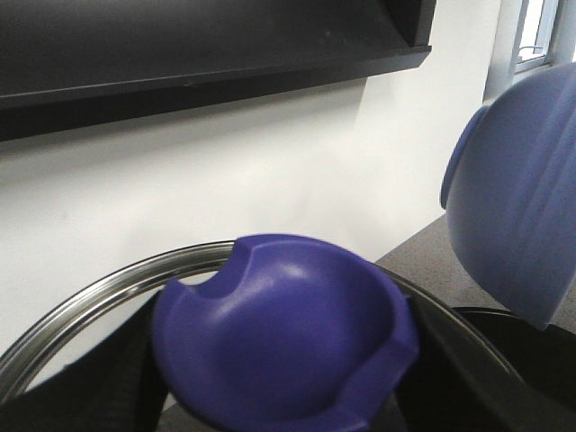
estimated depth of the smooth purple-blue dished knob seen at <297, 339>	9.7 cm
